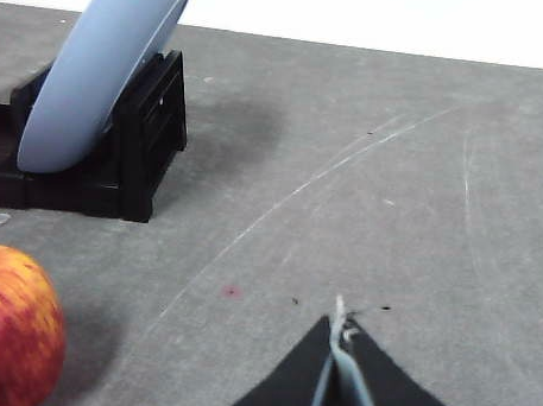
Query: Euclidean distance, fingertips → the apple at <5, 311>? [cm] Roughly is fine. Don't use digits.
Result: fourteen centimetres
